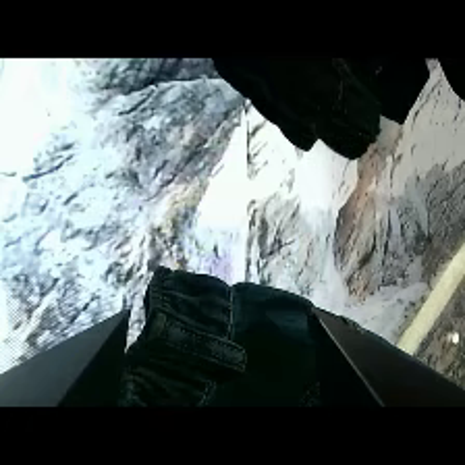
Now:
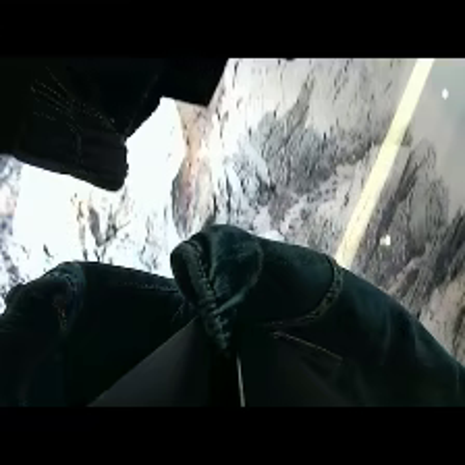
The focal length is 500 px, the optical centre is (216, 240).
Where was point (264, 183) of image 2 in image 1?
[422, 232]
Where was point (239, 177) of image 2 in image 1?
[400, 220]
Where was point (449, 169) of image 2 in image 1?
out of view
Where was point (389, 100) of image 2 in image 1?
out of view
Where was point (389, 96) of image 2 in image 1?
out of view
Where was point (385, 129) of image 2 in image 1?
out of view
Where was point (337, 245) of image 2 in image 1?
out of view
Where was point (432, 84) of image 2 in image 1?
out of view
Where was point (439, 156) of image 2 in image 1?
out of view
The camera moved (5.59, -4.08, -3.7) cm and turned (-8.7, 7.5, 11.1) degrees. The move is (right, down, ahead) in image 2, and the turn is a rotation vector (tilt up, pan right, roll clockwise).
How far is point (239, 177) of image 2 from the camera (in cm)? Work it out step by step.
Same point in image 1: (400, 220)
Lens distortion: small
With the camera's turn undone = (400, 220) rotated by (8.7, -7.5, -11.1) degrees = (318, 117)
Parallax in x = 318 - 239 = 79 px
Pixels from centre = 318 - 216 = 102 px
Depth = (focal length * move right - pixels from centre * move ahead) / parallax = (500 * 5.59 - 102 * (-3.7)) / 79 = (2795 - (-377.4)) / 79 = 3172.4 / 79 = 40.2 cm
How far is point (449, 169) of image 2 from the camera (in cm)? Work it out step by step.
Same point in image 1: out of view, so can't triangulate
Depth ≈ 57.8 cm
